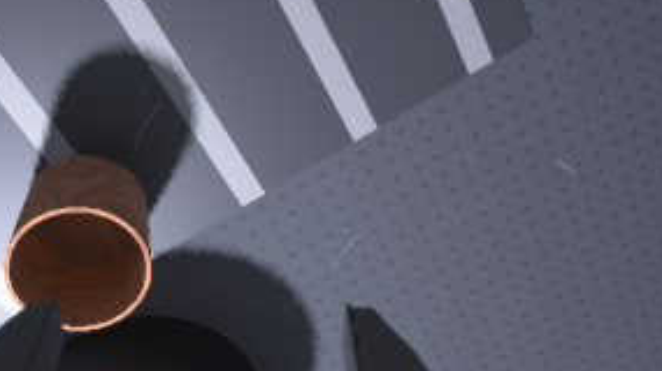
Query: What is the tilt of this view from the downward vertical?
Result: 29°
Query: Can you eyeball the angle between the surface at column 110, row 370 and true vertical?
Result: 0°
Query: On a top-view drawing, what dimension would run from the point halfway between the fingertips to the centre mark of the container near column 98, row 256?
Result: 5.6 cm
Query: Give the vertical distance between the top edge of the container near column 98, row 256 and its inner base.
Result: 4.4 cm
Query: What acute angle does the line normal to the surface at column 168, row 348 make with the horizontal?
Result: 1°
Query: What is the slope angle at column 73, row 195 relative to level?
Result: 90°
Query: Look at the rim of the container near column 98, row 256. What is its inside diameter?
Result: 4.9 cm
